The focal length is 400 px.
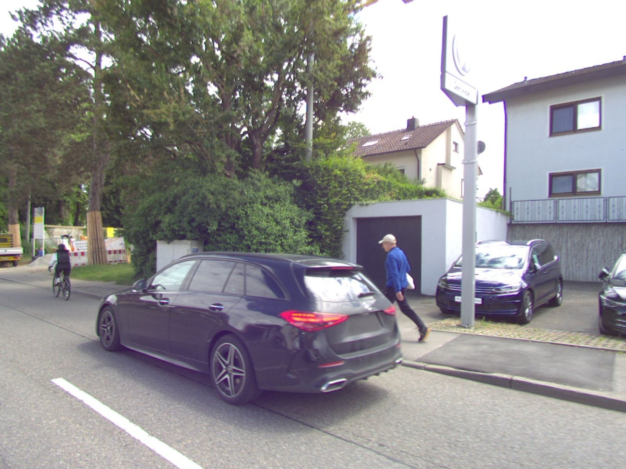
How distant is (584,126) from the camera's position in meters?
17.5

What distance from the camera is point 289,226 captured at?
12.4m

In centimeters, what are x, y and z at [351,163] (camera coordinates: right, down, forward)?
(136, -247, 1456)

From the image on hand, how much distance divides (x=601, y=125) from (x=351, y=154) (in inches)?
420

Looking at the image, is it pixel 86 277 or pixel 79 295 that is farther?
pixel 86 277

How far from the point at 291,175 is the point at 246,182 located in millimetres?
2628

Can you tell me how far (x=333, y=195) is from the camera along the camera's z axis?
13975 millimetres

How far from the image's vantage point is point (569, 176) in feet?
59.2

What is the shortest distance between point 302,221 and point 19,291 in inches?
380

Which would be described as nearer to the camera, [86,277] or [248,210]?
[248,210]

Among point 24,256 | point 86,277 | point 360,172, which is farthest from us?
point 24,256

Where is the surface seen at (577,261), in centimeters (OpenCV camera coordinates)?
(982, 99, 1602)

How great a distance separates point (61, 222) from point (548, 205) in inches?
1963

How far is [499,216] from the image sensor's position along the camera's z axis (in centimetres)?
1629

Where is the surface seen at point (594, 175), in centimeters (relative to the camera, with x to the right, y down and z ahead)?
(1139, -233, 1757)

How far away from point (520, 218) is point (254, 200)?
1303 cm

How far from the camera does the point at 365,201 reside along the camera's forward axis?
1394 cm

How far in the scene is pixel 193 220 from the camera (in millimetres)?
11586

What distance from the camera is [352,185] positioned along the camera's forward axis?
14.5 metres

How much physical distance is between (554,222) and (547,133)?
434cm

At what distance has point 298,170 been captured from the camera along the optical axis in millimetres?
14871

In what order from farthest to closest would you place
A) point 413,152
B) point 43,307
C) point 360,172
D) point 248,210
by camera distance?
1. point 413,152
2. point 360,172
3. point 248,210
4. point 43,307

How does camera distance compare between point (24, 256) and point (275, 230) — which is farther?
point (24, 256)
